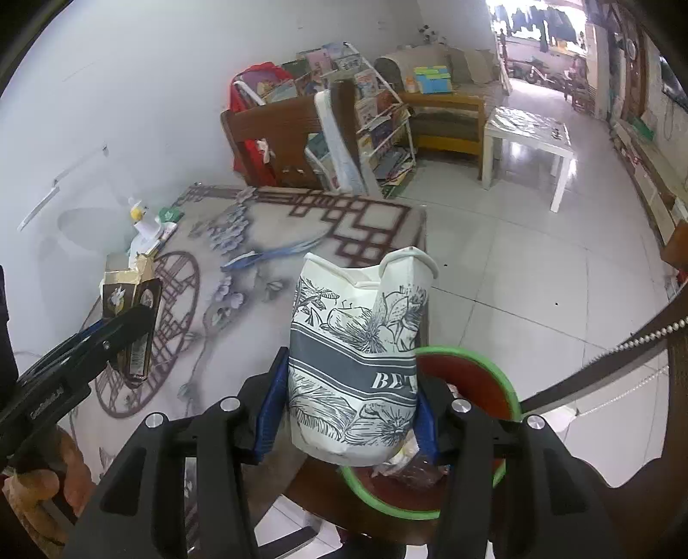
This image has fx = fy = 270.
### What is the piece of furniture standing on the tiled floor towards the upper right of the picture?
It is a small white table.

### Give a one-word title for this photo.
Tidying

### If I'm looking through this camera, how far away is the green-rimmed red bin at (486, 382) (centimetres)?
about 32.3 centimetres

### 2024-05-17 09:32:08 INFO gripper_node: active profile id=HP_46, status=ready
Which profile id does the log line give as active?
HP_46

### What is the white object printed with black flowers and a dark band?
It is a crumpled paper cup.

